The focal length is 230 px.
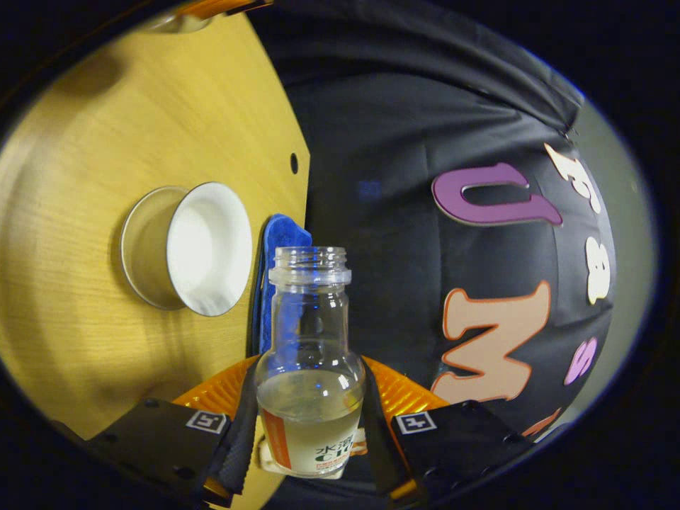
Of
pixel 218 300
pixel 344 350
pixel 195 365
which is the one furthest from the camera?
pixel 195 365

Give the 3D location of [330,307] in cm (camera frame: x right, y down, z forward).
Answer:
(-0.4, 2.7, 10.2)

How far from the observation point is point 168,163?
0.487ft

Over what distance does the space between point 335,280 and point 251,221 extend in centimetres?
25.8

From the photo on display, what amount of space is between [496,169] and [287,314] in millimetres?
691

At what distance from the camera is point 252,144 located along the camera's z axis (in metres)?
0.319

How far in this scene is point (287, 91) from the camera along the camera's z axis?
51.7cm

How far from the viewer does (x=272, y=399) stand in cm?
8.7

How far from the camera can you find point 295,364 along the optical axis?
0.096 metres

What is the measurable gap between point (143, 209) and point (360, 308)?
45.4 centimetres

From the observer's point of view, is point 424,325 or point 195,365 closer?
point 195,365

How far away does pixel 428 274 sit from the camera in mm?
469

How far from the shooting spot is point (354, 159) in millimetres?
576

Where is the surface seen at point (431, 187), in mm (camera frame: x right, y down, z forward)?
(242, -200, 537)

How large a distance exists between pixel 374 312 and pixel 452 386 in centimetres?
28.3

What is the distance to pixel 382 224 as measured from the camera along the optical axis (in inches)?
21.15

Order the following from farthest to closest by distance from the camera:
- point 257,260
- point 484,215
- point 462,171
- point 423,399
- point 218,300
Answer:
point 462,171
point 484,215
point 257,260
point 218,300
point 423,399

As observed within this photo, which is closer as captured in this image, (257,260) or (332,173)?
(257,260)

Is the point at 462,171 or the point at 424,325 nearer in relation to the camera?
the point at 424,325

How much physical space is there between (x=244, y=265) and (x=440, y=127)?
656 millimetres

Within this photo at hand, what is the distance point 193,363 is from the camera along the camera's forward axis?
168 millimetres

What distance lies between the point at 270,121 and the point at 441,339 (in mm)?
636

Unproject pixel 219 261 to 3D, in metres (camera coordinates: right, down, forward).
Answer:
(-0.093, 0.006, 0.157)
